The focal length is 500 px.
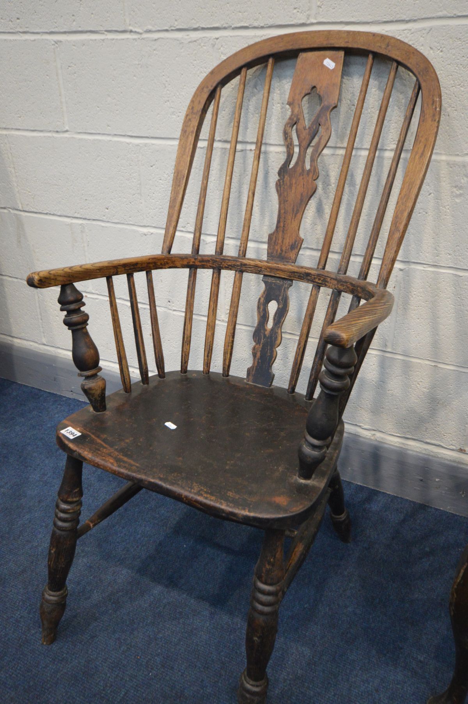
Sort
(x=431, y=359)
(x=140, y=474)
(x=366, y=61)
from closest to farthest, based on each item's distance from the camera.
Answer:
(x=140, y=474)
(x=366, y=61)
(x=431, y=359)

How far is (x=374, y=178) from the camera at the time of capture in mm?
1176

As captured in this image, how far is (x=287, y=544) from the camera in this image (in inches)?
54.9

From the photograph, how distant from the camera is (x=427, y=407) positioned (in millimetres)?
1348

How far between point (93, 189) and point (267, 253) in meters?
0.69

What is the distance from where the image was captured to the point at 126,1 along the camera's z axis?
1.26 m

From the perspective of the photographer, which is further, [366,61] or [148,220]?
[148,220]

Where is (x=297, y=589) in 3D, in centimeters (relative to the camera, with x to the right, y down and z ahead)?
(15, 56, 119)

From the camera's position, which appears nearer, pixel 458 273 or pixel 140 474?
pixel 140 474

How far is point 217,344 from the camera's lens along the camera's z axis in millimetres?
1539

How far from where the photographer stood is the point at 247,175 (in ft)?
4.28

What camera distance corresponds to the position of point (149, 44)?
4.19 ft

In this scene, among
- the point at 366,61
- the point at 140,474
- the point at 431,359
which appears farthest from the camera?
the point at 431,359

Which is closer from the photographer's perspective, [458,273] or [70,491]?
[70,491]

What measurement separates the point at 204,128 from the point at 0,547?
46.8 inches

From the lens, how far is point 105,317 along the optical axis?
1.69 metres

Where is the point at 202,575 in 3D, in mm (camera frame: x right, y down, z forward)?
(-76, 541, 1213)

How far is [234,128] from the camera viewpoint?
1120 millimetres

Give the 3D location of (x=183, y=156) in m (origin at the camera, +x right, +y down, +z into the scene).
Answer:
(-0.12, -0.45, 1.15)

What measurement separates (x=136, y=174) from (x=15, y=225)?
0.56m

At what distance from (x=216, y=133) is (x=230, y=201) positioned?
171mm

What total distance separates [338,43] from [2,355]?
1624 millimetres

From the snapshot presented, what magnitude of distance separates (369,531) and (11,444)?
1.15 m
